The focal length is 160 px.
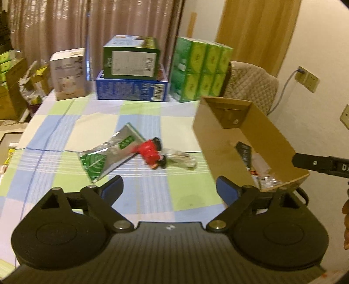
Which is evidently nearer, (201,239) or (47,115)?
(201,239)

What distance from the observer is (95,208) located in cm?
7.0

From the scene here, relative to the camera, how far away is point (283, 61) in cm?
76.7

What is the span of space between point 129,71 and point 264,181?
1.854ft

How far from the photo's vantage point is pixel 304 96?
2.144 ft

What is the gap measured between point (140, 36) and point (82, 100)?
38.9cm

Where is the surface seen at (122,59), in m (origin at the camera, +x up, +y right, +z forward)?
(0.277, -0.168, 0.502)

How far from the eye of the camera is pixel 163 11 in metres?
1.10

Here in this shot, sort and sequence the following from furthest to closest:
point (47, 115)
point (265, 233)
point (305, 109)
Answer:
point (305, 109) → point (47, 115) → point (265, 233)

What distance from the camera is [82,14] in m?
0.94

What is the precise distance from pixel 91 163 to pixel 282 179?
532mm

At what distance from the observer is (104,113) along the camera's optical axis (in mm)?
535

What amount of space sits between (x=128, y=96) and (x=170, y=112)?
6.90 inches

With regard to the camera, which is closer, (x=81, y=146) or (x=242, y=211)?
(x=242, y=211)

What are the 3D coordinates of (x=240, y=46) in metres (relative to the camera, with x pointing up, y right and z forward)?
(0.483, 0.364, 0.691)

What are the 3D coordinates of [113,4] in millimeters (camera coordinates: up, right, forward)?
(1167, -493, 989)

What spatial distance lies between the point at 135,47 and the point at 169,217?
0.51 meters

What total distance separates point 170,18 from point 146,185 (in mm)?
1413

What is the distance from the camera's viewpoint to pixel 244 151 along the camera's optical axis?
0.40 meters

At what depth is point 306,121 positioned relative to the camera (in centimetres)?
66.2

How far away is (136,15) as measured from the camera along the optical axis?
1124mm

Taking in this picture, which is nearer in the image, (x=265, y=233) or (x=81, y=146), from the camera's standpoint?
(x=265, y=233)

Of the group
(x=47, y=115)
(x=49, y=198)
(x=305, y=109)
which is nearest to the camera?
(x=49, y=198)
